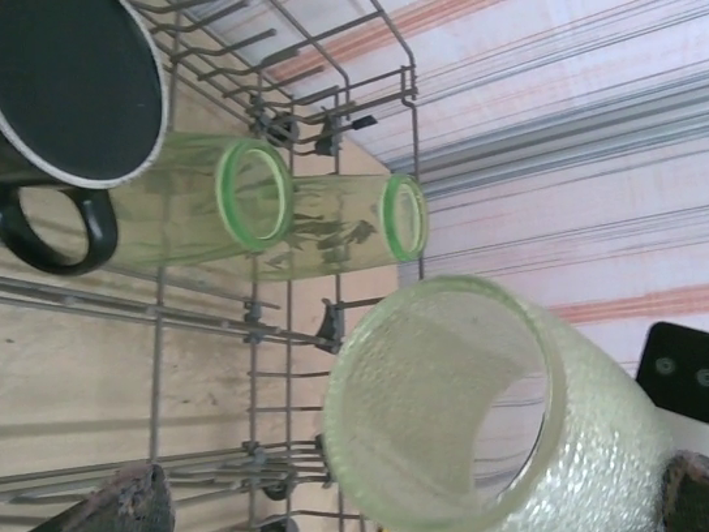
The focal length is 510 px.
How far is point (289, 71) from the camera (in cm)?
56.3
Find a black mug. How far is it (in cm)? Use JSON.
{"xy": [80, 85], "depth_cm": 19.1}
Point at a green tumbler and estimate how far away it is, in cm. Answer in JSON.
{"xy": [213, 201], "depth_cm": 26.4}
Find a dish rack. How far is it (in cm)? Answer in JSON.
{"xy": [257, 470], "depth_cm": 39.1}
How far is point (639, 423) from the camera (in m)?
0.13
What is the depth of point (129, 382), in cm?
34.2
